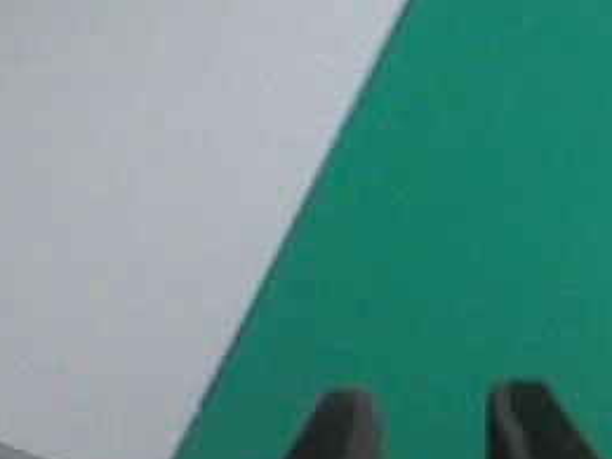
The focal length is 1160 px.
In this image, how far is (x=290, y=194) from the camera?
0.478m

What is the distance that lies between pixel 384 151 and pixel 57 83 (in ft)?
0.593

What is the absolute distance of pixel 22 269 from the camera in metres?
0.518

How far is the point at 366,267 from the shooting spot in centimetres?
44.6

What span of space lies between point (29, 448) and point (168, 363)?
0.064 meters

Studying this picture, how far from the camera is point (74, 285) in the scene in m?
0.502

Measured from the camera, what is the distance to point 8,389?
0.492 meters

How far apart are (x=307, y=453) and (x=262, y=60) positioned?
42.5 cm

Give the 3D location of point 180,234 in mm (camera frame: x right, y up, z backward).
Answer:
(-52, -2, -491)

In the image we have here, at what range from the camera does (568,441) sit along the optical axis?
0.101m

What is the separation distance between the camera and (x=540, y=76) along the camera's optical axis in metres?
0.454

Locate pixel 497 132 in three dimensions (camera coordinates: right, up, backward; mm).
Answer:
(75, 38, -450)

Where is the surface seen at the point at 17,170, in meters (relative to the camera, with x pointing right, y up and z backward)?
(-0.130, 0.027, -0.547)

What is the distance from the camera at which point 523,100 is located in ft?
1.483

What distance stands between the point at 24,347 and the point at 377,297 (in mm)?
155

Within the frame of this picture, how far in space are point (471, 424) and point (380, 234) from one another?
8.7 cm

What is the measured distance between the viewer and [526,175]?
43.6 cm

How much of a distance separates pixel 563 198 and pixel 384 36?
0.120 metres
